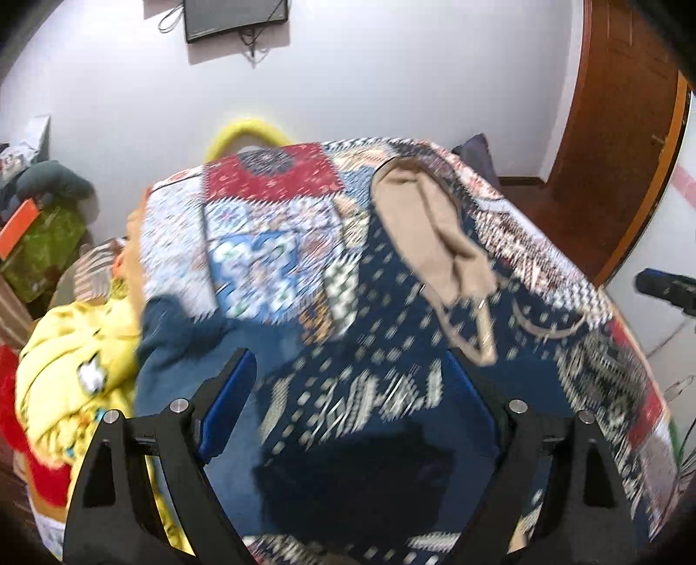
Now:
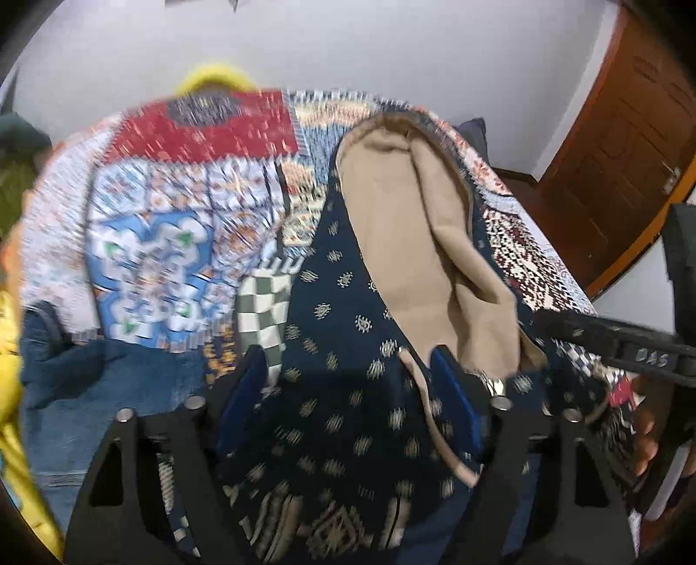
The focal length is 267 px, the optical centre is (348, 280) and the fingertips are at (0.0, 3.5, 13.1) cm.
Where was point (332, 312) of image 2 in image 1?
[383, 274]
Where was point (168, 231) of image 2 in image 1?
[269, 244]
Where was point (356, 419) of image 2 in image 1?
[403, 328]
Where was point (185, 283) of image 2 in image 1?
[282, 278]
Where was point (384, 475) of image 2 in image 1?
[422, 357]
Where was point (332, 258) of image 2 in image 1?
[378, 249]
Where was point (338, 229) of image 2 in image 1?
[379, 233]
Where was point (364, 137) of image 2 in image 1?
[386, 176]
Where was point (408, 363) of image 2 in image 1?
[429, 294]
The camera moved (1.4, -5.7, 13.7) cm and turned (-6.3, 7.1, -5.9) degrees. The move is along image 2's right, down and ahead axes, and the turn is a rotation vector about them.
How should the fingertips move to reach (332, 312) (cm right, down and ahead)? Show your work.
Match in image 1: (383, 274)
Lens distortion: small
Without the rotation = (383, 274) rotated by (6.3, -7.1, 5.9) degrees = (352, 247)
Disparity in y = 247 − 312 = -65 px
Pixels from centre = 247 − 280 = -33 px
Depth = (focal length × move down − pixels from centre × move ahead) / disparity = (267 × (-5.7) − (-33) × 13.7) / (-65) = (-1521.9 − (-452.1)) / (-65) = -1069.8 / (-65) = 16.5 cm
Right of the camera = (x − centre x) × depth / focal length = (332 − 348) × 16.5 / 267 = -1.0 cm
Down from the camera = (y − centre y) × depth / focal length = (312 − 280) × 16.5 / 267 = 2.0 cm
Offset = (right, down, depth) − fingertips = (-1.0, 2.0, 16.5) − (0.0, 3.5, 13.1) = (-1.0, -1.5, 3.4) cm
Between the fingers? no
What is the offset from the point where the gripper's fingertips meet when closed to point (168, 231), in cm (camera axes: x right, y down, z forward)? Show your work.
Match in image 1: (269, 244)
Lens distortion: too large to triangulate
Depth by eye ≈ 19.4 cm
Right of the camera ≈ -15.8 cm
Down from the camera ≈ -4.3 cm
Offset = (right, down, depth) − fingertips = (-15.8, -4.3, 19.4) − (0.0, 3.5, 13.1) = (-15.8, -7.8, 6.3) cm
Between the fingers? no
